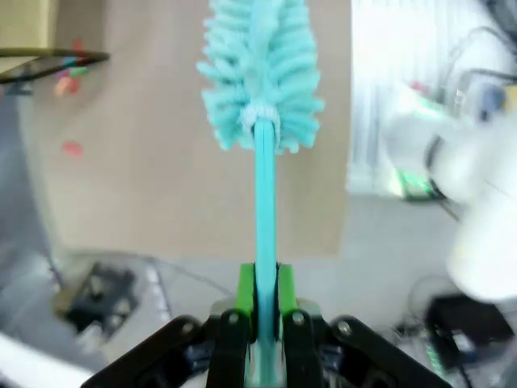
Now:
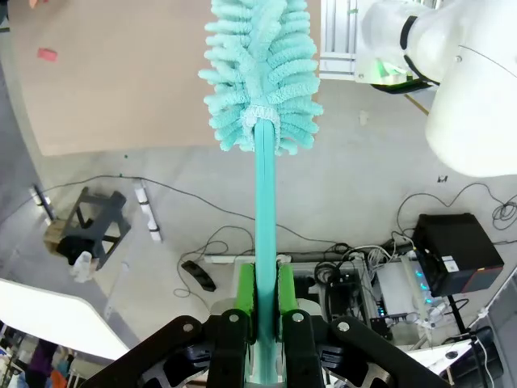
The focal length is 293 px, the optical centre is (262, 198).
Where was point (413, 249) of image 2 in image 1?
[423, 330]
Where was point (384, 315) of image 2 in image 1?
out of view
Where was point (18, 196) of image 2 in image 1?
[29, 259]
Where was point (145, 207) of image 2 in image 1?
[156, 287]
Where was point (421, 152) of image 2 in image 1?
[432, 236]
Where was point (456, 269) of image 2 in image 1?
[467, 347]
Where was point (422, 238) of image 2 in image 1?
[433, 318]
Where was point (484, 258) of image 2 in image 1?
[495, 331]
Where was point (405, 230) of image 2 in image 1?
[416, 312]
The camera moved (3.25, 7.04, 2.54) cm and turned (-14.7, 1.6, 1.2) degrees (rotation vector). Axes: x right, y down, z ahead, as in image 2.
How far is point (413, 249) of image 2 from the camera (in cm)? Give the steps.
In image 1: (423, 330)
Lens distortion: too large to triangulate
Estimated depth ≈ 182.4 cm
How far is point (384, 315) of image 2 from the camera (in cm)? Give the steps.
In image 1: out of view, so can't triangulate
Estimated depth ≈ 158.8 cm
